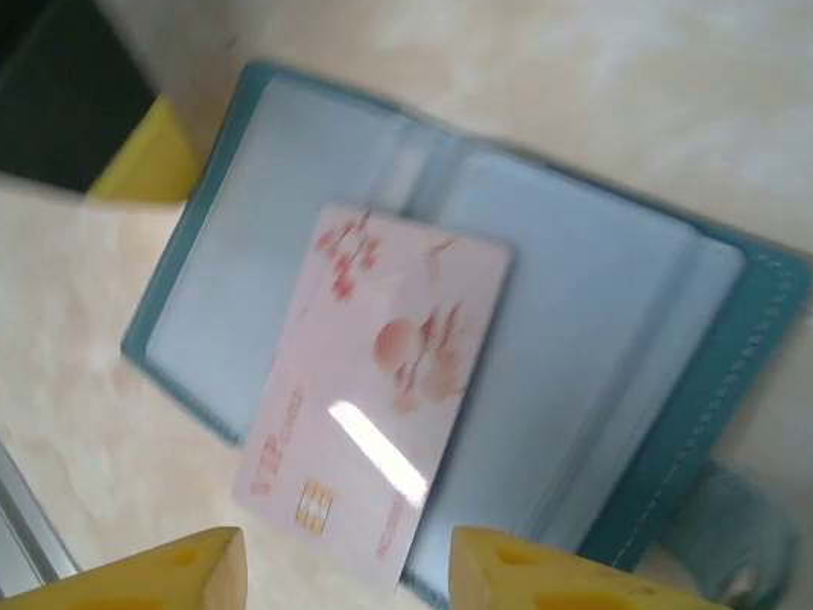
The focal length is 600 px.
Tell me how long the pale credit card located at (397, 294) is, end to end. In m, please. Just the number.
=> 0.086
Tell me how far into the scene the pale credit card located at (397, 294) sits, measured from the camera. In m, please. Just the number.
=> 0.148
